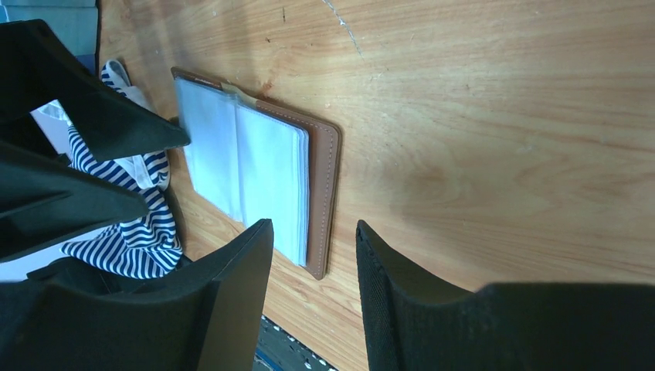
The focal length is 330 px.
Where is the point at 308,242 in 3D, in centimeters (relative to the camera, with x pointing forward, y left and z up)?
(20.5, 1.0, -3.6)

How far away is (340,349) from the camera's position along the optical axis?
0.774 ft

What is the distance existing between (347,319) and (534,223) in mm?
139

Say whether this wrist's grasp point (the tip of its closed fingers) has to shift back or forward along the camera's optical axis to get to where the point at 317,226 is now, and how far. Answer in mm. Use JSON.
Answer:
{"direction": "forward", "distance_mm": 44}

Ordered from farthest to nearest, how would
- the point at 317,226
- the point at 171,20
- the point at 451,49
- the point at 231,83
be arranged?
the point at 171,20 → the point at 231,83 → the point at 317,226 → the point at 451,49

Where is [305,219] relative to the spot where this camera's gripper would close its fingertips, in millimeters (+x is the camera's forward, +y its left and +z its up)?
(45, 5, -1)

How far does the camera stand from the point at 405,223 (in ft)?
0.507

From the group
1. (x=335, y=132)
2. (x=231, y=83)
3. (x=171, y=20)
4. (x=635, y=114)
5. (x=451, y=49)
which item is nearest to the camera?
(x=635, y=114)

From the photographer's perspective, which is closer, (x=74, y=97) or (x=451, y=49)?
(x=451, y=49)

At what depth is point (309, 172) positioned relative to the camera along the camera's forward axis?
0.183 metres

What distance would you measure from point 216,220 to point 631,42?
29.8 cm

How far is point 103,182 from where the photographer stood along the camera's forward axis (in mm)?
171

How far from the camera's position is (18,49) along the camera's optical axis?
21.0cm

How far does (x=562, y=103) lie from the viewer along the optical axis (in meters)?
0.097

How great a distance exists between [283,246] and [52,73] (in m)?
0.194

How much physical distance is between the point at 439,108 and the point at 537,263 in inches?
2.61

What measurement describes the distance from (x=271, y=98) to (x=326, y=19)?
60 millimetres

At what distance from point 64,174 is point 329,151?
13.2cm

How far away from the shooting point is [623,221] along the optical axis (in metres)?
0.097

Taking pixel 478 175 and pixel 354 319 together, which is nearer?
pixel 478 175

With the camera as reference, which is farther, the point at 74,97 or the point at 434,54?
the point at 74,97

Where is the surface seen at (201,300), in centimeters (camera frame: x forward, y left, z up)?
(6.5, 2.4, -2.3)

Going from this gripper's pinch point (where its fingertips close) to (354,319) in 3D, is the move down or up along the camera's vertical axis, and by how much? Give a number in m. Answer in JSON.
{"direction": "down", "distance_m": 0.067}

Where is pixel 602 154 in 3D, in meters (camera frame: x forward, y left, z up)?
(0.095, -0.080, 0.009)

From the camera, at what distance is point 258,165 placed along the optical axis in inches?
8.18

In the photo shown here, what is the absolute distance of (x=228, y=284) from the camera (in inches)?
3.15

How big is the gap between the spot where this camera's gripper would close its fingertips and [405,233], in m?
0.045
